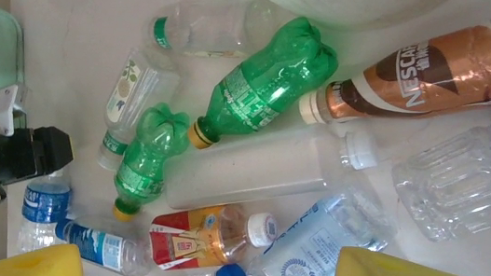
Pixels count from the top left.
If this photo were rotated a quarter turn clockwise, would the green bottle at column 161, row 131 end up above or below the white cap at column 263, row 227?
above
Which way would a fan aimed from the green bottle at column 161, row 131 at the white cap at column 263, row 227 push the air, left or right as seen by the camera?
right
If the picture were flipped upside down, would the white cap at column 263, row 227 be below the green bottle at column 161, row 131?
no
